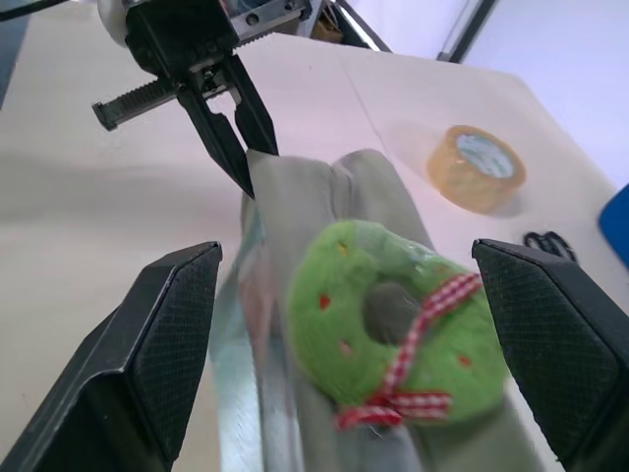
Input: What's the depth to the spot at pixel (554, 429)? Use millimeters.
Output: 71 mm
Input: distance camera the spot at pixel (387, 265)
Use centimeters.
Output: 14.3 cm
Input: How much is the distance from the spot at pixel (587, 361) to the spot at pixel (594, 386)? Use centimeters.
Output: 0.4 cm
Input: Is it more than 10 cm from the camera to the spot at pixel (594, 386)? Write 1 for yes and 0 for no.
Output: 0
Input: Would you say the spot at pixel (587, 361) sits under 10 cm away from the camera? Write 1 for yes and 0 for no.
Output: 1
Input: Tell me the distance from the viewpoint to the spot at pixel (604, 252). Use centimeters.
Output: 47.4 cm
